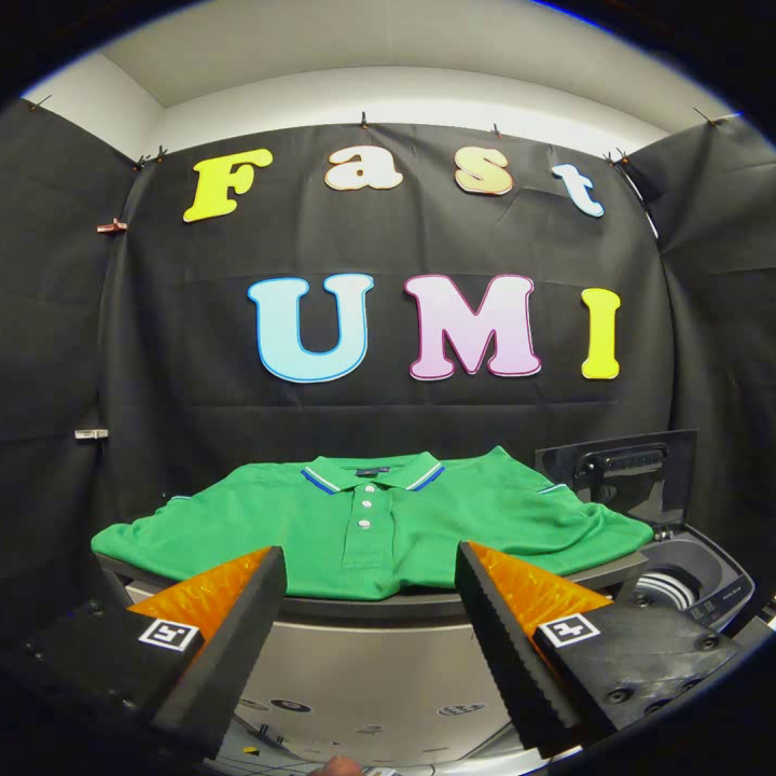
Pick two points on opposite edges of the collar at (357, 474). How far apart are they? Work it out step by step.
Physical size ≈ 15.7 cm
Endpoints: (305, 477), (443, 470)
Size in the image = √((443 - 305)² + (477 - 470)²) = 138 px
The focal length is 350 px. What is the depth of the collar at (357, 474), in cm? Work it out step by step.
Depth = focal length · physical size / size in the image = 350 · 15.7 / 138 = 39.8 cm
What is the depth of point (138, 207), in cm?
79.8
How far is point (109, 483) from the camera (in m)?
0.820
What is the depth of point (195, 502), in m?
0.305
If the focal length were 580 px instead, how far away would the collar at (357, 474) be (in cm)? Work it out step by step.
Depth = focal length · physical size / size in the image = 580 · 15.7 / 138 = 66.0 cm
